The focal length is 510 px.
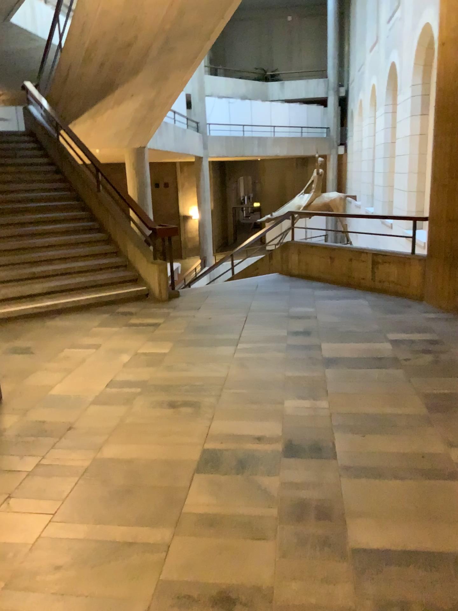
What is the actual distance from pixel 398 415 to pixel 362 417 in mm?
231

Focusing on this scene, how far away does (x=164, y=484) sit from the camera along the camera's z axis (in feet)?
8.58

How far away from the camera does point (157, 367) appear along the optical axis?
13.7 ft

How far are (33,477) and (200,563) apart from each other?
1132mm

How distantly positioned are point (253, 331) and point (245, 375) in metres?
1.06

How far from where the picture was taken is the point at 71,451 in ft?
9.71

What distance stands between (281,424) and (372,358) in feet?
4.42

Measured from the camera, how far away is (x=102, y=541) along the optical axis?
7.29 feet

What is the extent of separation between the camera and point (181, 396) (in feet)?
11.9

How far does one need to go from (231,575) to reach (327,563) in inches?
15.1

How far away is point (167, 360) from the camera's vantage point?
4344 millimetres

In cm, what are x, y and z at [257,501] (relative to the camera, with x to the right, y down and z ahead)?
(14, 97, 245)

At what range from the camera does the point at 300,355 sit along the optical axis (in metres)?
4.31

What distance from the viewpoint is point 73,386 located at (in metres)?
3.88

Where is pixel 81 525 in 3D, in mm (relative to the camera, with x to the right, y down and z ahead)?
(-671, 1033, 2330)

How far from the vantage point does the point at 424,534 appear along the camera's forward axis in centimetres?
217

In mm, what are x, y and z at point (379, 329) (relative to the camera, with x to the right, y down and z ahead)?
(1454, 294, 4902)

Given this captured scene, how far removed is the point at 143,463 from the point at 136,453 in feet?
0.39
